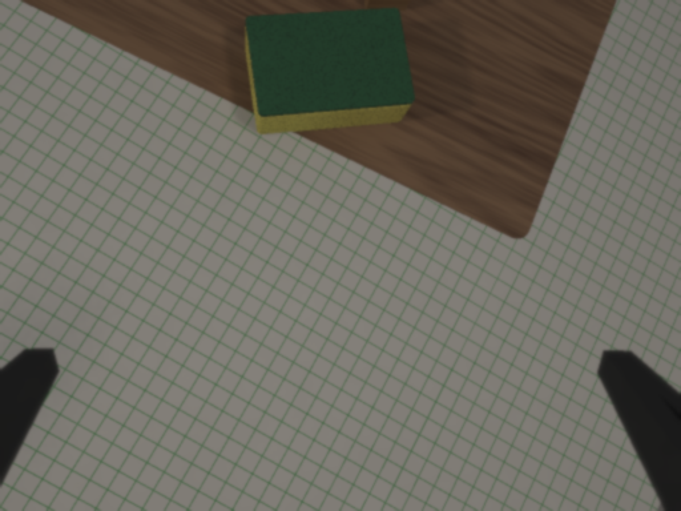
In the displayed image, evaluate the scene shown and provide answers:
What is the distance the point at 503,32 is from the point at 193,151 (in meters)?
0.256

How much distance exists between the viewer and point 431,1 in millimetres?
471

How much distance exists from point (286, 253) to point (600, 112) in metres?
0.272

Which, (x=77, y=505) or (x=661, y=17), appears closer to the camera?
(x=77, y=505)

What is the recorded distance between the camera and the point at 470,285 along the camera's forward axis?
44.0 cm

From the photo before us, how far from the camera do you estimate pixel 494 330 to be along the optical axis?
43.7cm

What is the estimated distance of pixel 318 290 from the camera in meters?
0.421

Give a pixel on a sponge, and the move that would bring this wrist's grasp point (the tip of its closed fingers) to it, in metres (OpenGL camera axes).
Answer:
(327, 69), offset (-0.007, 0.140, -0.312)

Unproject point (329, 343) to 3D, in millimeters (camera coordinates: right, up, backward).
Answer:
(-8, -60, -417)

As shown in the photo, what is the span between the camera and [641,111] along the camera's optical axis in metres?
0.486

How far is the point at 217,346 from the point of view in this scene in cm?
40.5

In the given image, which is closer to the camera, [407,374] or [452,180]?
[407,374]

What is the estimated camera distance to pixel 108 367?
0.392 metres

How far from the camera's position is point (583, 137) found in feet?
1.553

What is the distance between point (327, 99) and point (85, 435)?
0.265 metres

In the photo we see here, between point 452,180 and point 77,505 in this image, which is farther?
point 452,180

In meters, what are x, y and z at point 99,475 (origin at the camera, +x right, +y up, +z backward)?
(-0.151, -0.137, -0.381)
